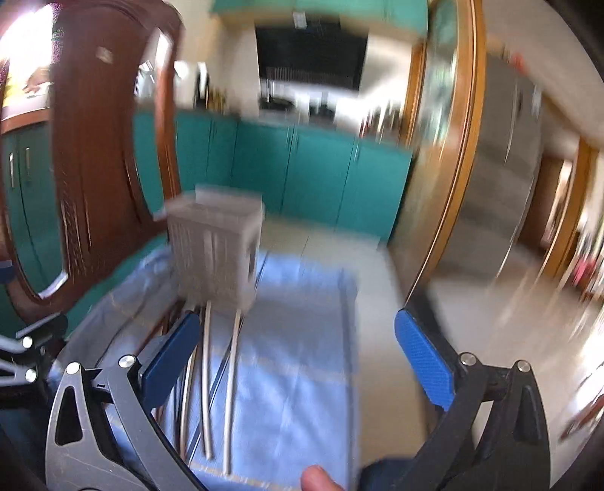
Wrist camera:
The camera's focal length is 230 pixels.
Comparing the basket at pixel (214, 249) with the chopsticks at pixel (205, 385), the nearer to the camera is the chopsticks.
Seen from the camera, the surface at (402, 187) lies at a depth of 1.60 m.
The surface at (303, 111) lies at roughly 1.83 m from the camera.
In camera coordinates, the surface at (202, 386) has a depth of 0.24 m.
